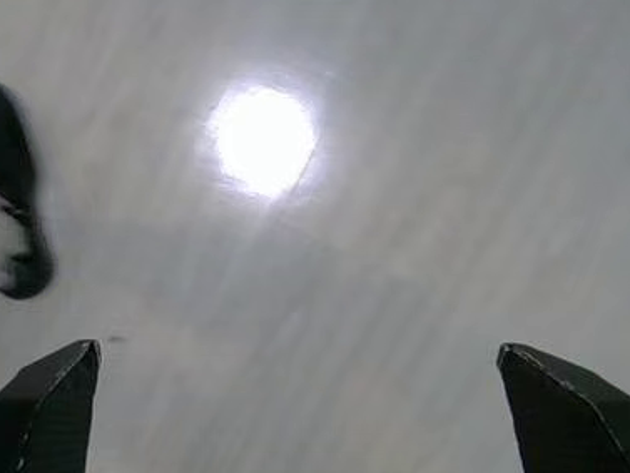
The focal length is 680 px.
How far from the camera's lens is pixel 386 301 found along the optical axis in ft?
2.131

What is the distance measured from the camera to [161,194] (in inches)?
23.45

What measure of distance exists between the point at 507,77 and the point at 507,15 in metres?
0.053

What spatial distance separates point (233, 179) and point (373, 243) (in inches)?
5.63

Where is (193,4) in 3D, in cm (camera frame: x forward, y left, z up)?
(57.6, 10.4, 19.6)

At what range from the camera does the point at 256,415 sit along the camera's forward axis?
640 mm

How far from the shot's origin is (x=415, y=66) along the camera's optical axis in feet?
2.034

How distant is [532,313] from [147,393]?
1.244ft

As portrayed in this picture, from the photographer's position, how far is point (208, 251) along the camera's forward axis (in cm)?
61.1

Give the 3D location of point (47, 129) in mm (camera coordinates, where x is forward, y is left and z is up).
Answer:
(566, 229, 92)

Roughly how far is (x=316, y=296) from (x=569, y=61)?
0.312 m

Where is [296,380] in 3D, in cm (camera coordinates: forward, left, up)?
(64.3, 1.9, -13.7)

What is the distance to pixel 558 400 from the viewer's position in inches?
3.53

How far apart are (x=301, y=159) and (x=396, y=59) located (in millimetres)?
120

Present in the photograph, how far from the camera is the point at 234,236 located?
0.613 m

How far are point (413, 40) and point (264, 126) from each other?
0.150 metres

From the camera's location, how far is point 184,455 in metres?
0.632

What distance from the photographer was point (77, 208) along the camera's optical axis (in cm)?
58.1
